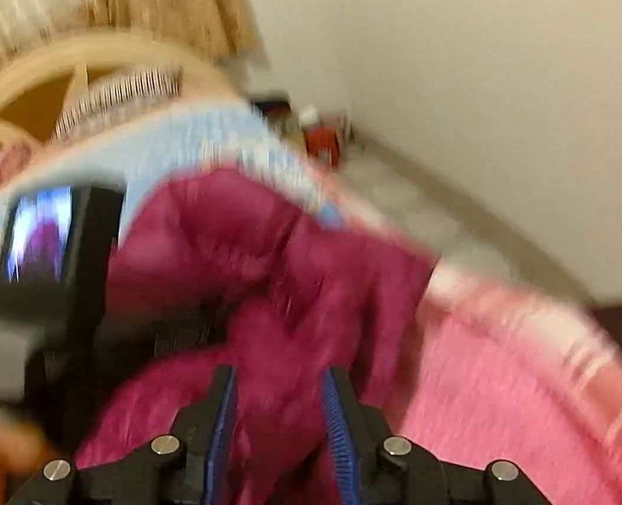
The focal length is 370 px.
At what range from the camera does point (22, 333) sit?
10.7 centimetres

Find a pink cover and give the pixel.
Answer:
(510,436)

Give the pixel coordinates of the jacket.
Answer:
(250, 259)

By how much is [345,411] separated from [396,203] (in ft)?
5.183

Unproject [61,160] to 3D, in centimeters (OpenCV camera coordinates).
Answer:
(-82.8, -33.3, 100.1)

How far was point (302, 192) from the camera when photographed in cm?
41.7

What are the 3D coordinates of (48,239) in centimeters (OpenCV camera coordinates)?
(-11.0, -0.8, 12.5)

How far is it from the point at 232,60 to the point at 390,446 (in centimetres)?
200.5

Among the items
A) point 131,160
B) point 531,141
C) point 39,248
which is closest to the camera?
point 39,248

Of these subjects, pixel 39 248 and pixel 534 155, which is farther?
pixel 534 155

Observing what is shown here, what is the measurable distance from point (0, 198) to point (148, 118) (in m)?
0.594

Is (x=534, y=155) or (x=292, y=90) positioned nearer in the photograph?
(x=534, y=155)

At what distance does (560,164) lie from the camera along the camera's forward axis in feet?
2.831

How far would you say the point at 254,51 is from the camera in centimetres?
173.4

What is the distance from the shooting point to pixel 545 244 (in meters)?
1.047

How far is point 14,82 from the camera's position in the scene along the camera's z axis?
1.247 m

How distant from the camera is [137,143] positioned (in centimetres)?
81.0

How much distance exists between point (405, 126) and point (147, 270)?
5.352 ft

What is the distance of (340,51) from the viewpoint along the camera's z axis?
5.910 ft
